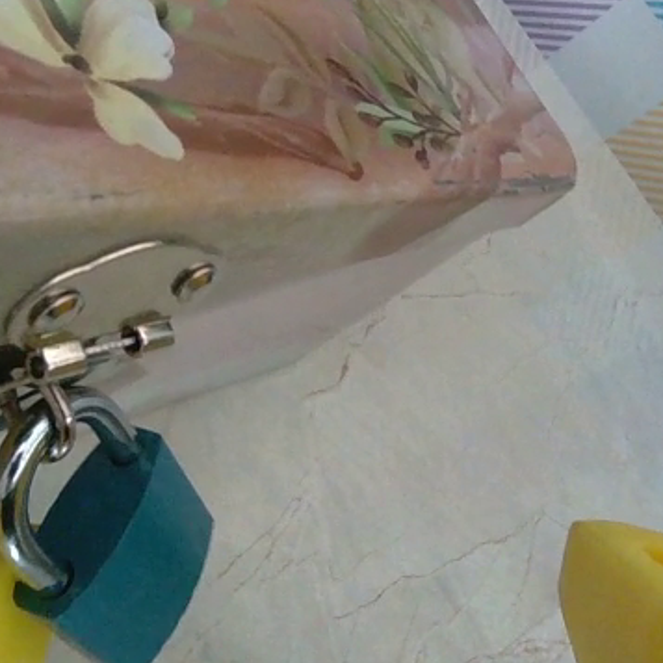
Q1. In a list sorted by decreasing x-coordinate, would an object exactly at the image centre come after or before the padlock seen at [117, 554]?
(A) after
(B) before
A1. B

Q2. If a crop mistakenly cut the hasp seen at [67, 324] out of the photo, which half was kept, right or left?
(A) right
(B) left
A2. A

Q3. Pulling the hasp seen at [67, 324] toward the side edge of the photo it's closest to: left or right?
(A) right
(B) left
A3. B

